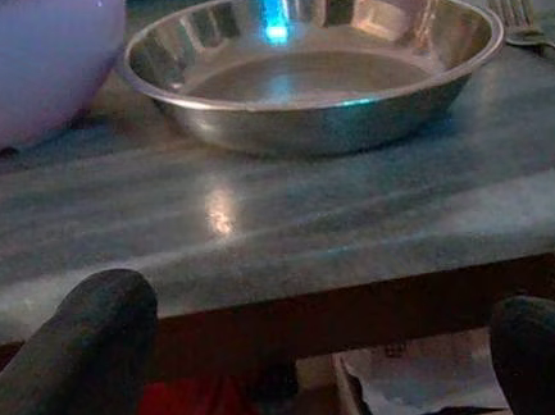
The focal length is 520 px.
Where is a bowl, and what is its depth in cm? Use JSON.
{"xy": [340, 68], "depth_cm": 24.7}
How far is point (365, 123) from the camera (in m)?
0.177
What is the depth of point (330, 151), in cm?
18.8
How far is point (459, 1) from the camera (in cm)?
23.0
